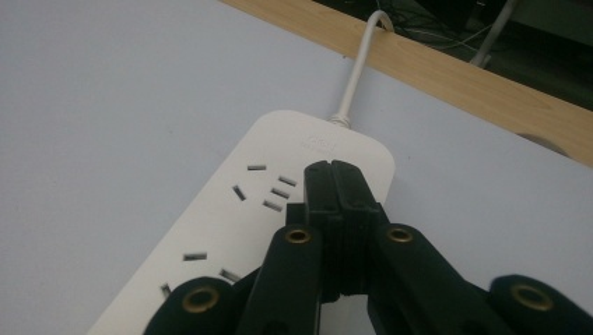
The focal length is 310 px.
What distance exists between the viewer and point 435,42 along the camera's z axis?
158.9 cm

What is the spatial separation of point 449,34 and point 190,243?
73.88 inches

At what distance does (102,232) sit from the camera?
0.455ft

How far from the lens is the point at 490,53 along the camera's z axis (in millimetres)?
1544

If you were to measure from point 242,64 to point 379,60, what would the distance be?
4.86 inches

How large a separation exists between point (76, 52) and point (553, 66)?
198.5 cm

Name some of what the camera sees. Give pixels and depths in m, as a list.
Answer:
- power strip [230,231]: 0.108 m

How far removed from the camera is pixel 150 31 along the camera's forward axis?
0.244 meters

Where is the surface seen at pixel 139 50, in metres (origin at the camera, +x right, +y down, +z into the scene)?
(-0.118, -0.088, 0.227)

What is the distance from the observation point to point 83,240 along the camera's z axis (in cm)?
13.6

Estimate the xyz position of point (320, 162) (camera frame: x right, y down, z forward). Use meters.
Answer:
(0.008, -0.002, 0.100)

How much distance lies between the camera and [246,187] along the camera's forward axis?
12.0 centimetres

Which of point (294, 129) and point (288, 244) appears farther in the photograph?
point (294, 129)

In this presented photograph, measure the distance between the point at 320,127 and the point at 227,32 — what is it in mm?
157

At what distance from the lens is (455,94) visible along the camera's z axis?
246mm

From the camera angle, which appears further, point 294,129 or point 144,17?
point 144,17

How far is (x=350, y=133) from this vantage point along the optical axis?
5.54 inches
